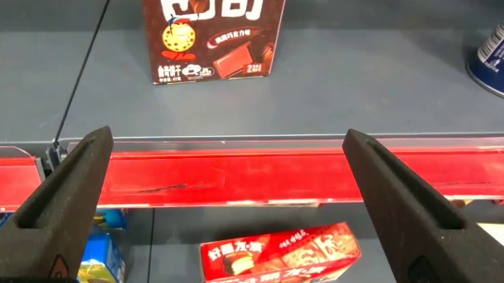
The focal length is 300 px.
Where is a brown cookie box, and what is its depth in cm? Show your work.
Position in the image: (214, 27)
Edges: (146, 32), (278, 32)
Size in the image = 278 - 146 = 132 px
Real size ~ 9.2 cm
Distance = focal length * real size / size in the image = 300 * 9.2 / 132 = 20.9 cm
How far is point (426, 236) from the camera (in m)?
0.077
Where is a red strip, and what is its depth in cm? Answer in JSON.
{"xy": [210, 174], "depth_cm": 21.2}
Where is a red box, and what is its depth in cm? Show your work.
Position in the image: (279, 258)
Edges: (205, 272), (359, 249)
Size in the image = sqrt((359 - 205)**2 + (272 - 249)**2) = 156 px
Real size ~ 24.5 cm
Distance = focal length * real size / size in the image = 300 * 24.5 / 156 = 47.1 cm
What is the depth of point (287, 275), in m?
0.470
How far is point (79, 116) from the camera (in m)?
0.218
